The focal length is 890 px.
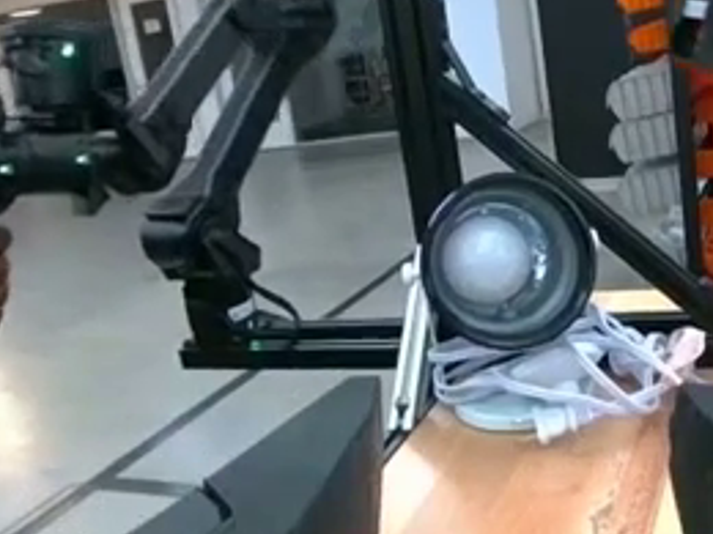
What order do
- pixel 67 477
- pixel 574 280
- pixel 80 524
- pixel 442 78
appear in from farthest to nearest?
pixel 67 477 → pixel 80 524 → pixel 442 78 → pixel 574 280

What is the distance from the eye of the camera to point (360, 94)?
5318 millimetres

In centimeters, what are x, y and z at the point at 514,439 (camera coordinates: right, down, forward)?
(10.8, 11.7, 59.4)

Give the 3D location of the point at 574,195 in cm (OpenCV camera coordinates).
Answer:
(16.3, -5.3, 64.5)

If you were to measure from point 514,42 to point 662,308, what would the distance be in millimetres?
4636

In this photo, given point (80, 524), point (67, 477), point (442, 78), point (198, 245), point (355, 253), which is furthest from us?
point (355, 253)

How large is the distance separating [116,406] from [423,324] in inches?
110.46

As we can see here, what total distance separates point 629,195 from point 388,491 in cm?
246.9

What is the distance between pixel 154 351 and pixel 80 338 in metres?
0.548

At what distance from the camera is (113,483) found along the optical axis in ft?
8.803

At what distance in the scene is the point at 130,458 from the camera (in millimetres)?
2833

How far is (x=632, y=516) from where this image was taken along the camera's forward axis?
18.92 inches

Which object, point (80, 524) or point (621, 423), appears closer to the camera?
point (621, 423)

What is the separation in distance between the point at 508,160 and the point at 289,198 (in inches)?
176.35

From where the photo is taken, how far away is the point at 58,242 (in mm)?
5710

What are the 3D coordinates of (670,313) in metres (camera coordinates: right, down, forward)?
(0.247, 0.036, 0.676)

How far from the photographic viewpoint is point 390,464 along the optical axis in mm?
595

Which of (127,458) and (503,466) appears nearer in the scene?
(503,466)

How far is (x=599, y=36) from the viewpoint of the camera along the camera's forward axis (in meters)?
4.400

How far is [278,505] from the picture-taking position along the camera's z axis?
72 mm

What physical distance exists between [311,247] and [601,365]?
349.5 centimetres

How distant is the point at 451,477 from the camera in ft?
1.846

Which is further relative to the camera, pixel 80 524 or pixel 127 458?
pixel 127 458
